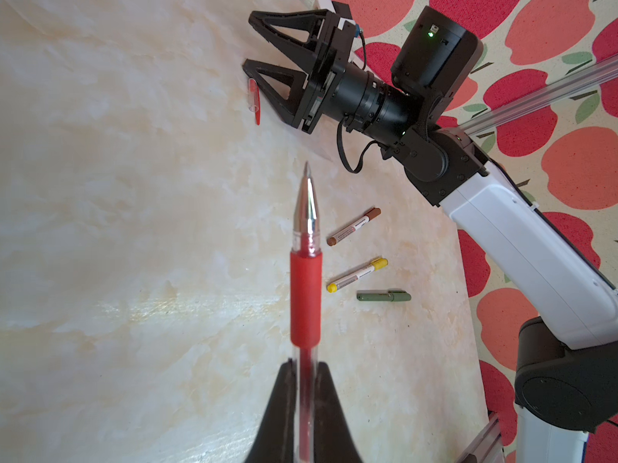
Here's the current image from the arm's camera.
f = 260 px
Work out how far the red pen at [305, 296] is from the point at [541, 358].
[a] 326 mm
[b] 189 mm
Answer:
a
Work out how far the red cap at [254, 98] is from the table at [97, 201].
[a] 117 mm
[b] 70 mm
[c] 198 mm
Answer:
c
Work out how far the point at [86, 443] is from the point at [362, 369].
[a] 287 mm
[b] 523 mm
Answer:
a
